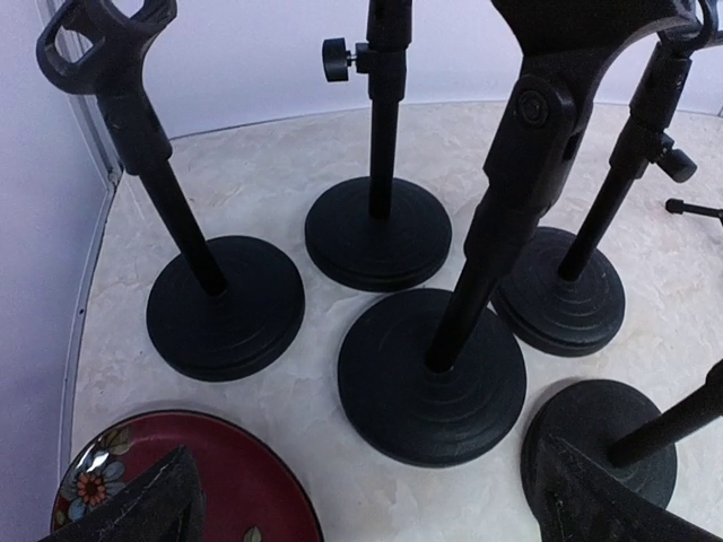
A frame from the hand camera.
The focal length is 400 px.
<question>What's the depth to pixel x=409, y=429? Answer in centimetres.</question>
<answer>20.2cm</answer>
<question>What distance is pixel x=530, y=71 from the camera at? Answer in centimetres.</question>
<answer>8.9cm</answer>
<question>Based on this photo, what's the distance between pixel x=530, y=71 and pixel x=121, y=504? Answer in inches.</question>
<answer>5.5in</answer>
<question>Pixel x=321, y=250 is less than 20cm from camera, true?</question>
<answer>no</answer>
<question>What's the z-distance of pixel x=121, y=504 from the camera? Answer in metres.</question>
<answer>0.062m</answer>
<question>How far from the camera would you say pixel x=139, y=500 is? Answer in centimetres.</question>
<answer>6.5cm</answer>
